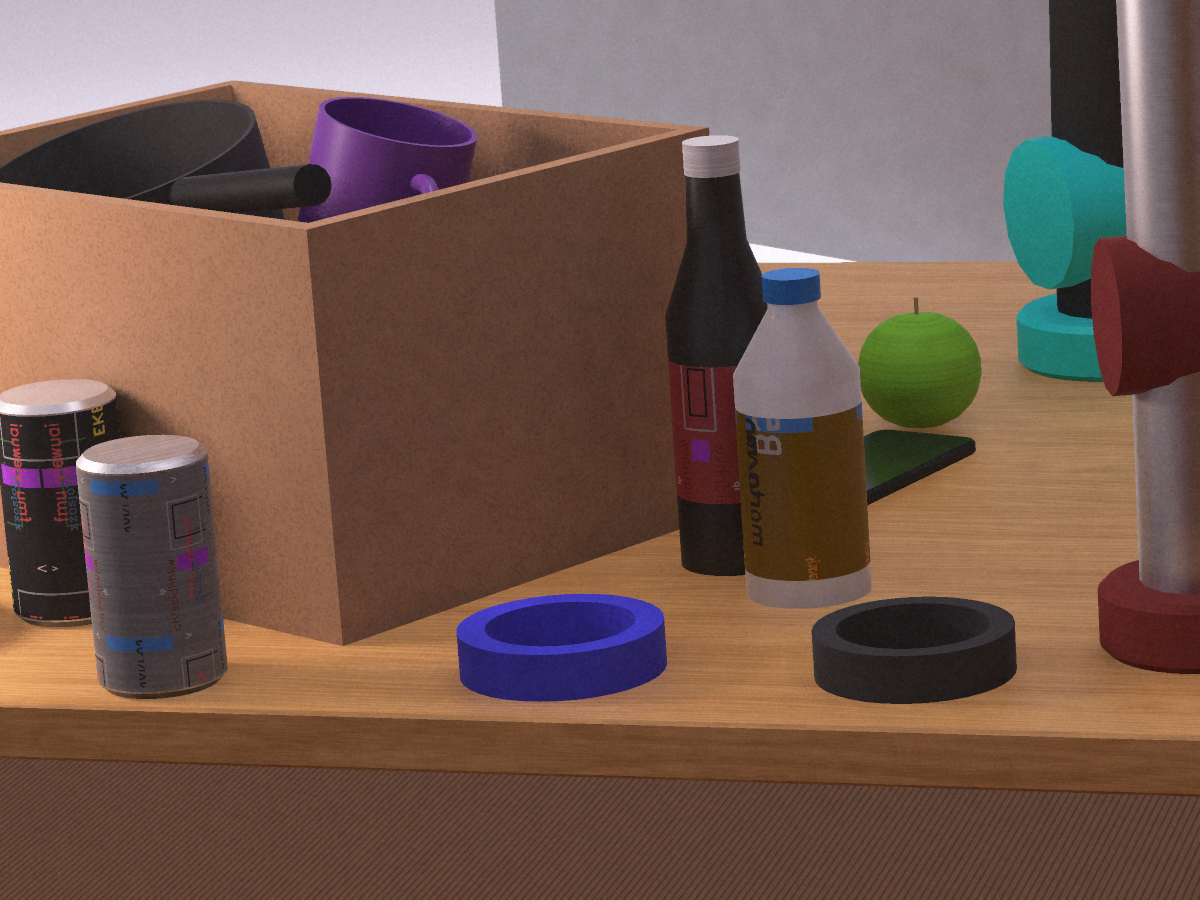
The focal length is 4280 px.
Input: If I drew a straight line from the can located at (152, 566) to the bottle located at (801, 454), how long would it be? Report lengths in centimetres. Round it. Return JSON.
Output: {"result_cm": 34}
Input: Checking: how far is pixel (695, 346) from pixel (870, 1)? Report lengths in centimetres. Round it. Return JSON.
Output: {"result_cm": 500}
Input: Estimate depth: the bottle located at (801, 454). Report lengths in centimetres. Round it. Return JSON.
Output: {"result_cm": 220}
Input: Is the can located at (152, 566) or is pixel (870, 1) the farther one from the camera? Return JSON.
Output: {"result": "pixel (870, 1)"}
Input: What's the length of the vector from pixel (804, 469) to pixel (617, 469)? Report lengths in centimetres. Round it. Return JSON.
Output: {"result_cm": 17}
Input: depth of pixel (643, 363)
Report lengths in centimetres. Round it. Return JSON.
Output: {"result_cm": 235}
